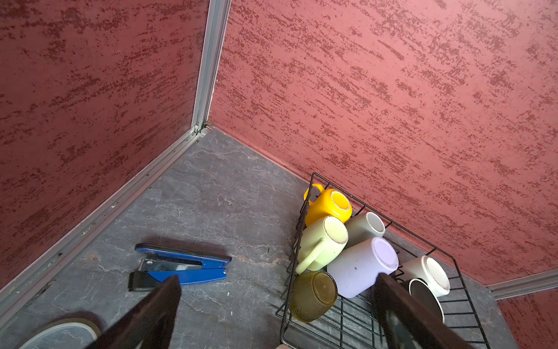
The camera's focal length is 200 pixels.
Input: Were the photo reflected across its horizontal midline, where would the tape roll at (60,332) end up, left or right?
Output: Left.
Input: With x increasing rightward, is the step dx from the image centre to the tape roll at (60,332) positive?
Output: No.
